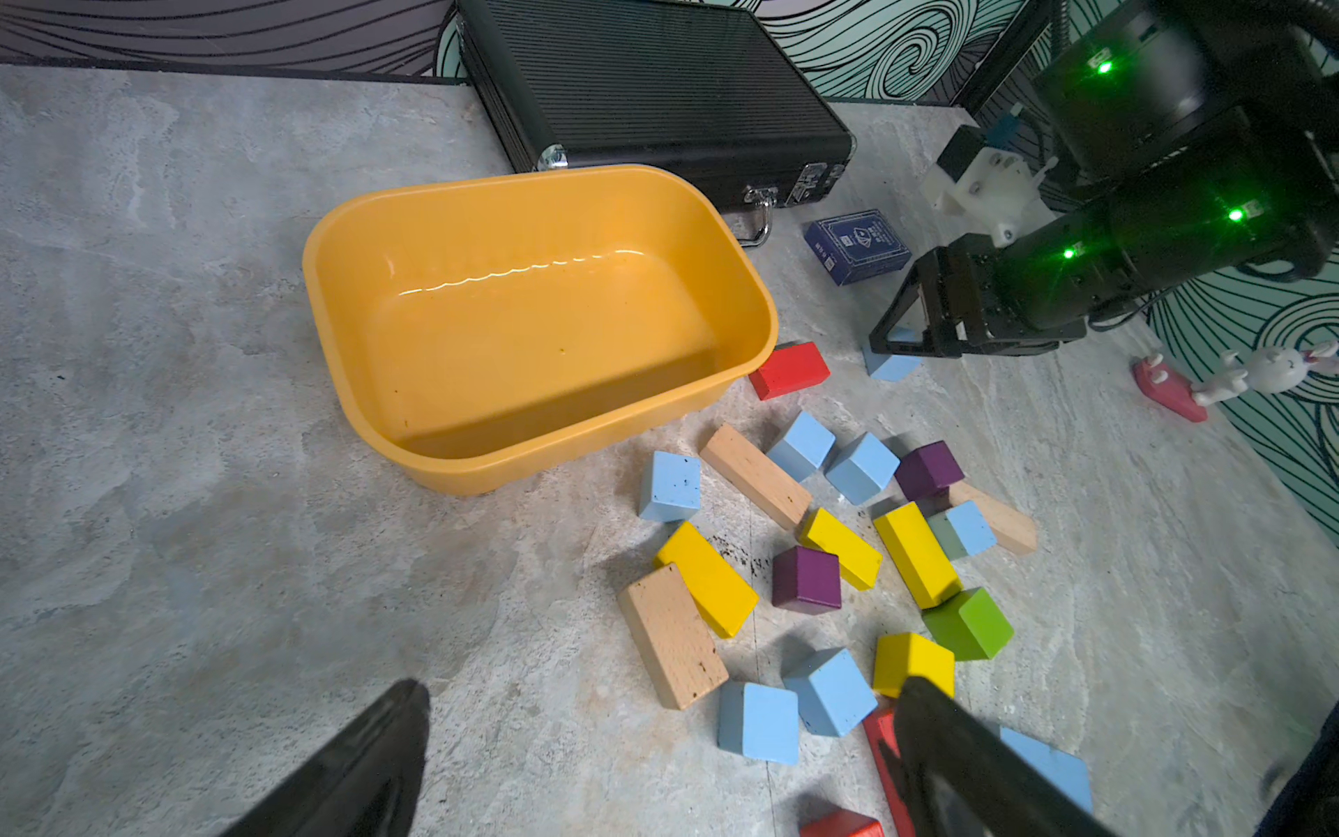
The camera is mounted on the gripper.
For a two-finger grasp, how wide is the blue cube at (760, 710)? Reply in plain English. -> The real-world width of the blue cube at (760, 710) is close to 38mm.
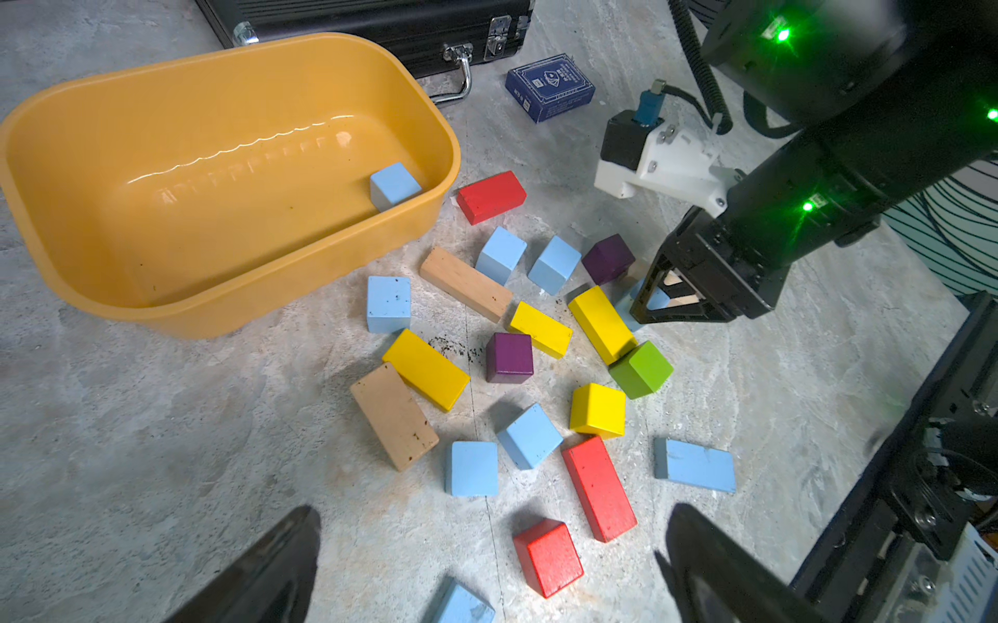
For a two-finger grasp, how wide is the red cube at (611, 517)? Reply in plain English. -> The real-world width of the red cube at (611, 517) is close to 32mm.
